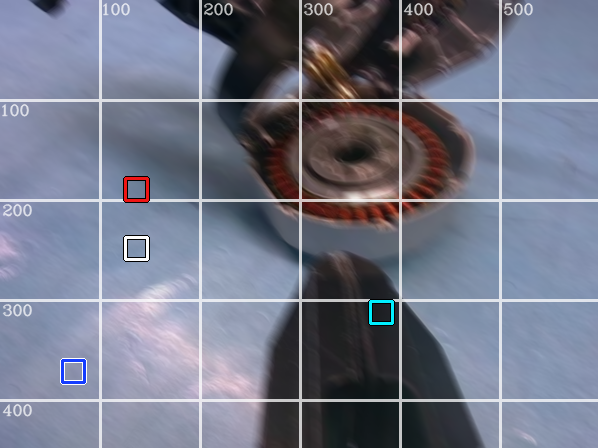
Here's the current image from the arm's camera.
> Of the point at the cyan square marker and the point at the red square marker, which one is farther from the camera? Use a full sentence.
The point at the red square marker is further away.
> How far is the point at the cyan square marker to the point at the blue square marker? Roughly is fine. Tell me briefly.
About 122 mm, straight-line.
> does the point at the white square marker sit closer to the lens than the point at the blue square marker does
no
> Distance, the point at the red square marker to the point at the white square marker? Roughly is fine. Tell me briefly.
I'd say 38 mm.
